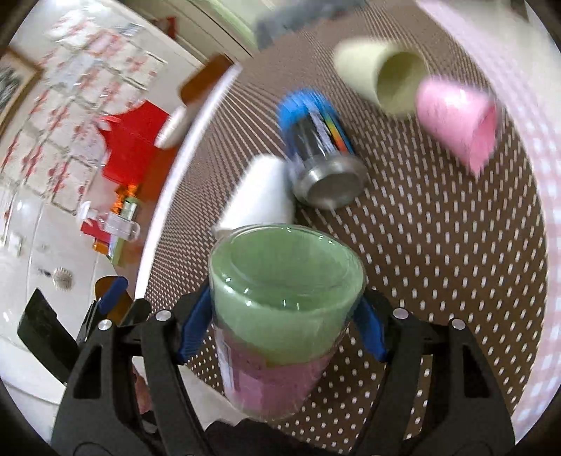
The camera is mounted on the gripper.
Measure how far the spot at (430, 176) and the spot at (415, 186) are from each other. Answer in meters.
0.016 m

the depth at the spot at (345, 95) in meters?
0.244 m

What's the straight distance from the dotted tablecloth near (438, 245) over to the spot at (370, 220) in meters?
0.061 m

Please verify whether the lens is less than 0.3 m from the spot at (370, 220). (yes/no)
yes

